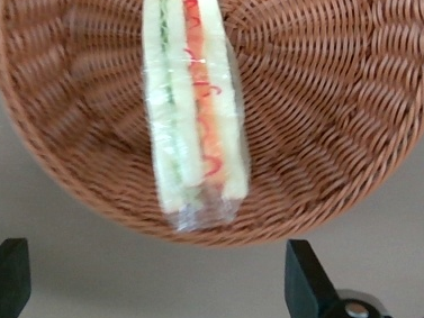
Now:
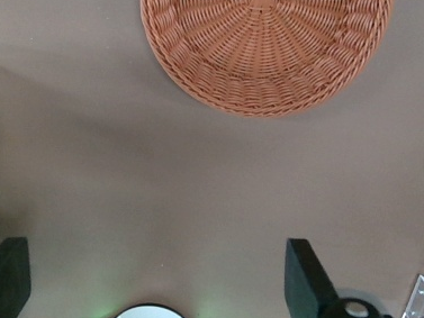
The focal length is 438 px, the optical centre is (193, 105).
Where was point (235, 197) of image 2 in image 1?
out of view
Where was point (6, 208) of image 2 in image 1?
out of view
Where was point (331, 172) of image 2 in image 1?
hidden
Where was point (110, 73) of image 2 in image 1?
out of view
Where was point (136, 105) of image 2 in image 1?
[9, 192]
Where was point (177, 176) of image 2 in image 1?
[75, 299]
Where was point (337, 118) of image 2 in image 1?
[330, 238]
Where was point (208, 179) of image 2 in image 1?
[123, 306]
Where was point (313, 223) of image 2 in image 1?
out of view
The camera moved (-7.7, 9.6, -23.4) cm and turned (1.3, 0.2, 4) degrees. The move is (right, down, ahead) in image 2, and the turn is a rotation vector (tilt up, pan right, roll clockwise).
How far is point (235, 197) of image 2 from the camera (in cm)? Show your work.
Same point in image 1: out of view, so can't triangulate
Estimated depth ≈ 64.9 cm
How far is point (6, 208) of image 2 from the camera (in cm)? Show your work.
Same point in image 1: out of view, so can't triangulate
Estimated depth ≈ 67.0 cm
